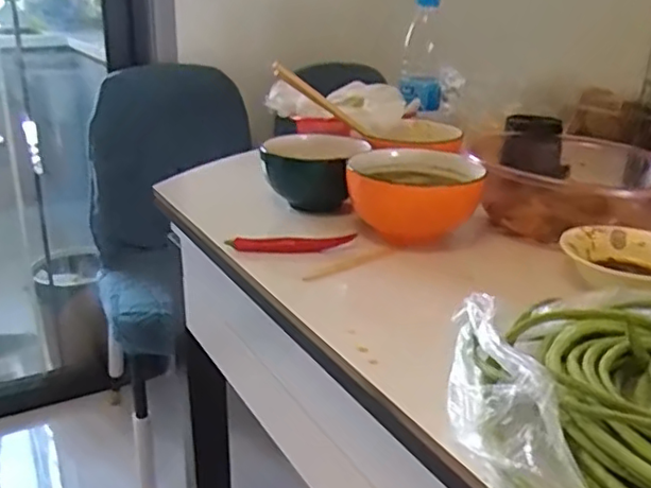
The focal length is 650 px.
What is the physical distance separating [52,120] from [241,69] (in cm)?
103.7

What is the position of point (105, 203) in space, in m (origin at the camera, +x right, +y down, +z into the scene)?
(-0.483, -0.090, 1.407)

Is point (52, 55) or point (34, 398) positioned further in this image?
point (52, 55)

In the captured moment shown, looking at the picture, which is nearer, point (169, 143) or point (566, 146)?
point (566, 146)

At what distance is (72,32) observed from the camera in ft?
7.677

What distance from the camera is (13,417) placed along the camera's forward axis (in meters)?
1.569

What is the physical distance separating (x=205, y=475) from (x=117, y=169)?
688 millimetres

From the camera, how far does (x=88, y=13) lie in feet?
7.660

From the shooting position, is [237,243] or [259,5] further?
[259,5]

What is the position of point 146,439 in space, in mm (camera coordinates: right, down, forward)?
(-353, 385, 1263)

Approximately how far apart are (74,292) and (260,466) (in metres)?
0.684

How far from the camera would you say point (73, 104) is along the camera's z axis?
2.215m

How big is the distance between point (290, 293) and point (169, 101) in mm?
874

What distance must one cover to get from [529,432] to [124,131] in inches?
47.25

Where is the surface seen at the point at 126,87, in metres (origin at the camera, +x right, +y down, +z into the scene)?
(-0.411, -0.324, 1.328)

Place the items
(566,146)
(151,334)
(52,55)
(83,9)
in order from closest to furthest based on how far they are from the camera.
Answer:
(566,146) < (151,334) < (52,55) < (83,9)

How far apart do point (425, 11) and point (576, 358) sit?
0.652 metres

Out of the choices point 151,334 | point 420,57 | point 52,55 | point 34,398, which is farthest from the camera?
point 52,55

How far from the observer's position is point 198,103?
142.1 cm

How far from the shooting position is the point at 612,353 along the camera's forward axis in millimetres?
397

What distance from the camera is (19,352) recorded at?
168.9cm

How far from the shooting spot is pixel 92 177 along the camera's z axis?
1377 millimetres

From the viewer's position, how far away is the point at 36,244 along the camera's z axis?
196.2 centimetres
